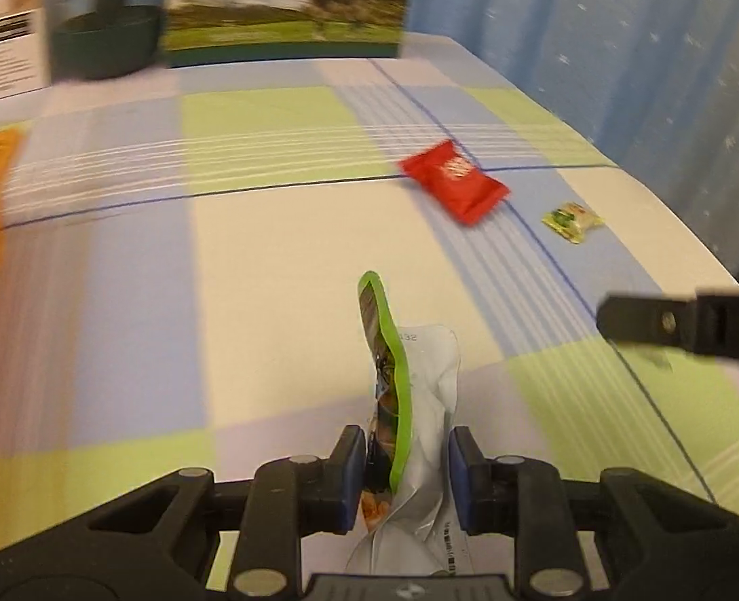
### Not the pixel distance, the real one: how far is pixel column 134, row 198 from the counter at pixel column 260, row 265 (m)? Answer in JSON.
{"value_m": 0.113}

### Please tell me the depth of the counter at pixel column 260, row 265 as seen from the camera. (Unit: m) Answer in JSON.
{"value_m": 0.281}

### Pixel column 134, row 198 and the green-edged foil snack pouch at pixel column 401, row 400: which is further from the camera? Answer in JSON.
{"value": "pixel column 134, row 198"}

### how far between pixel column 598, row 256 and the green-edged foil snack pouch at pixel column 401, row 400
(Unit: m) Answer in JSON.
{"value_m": 0.258}

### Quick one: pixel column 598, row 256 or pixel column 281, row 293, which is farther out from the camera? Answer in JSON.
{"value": "pixel column 598, row 256"}

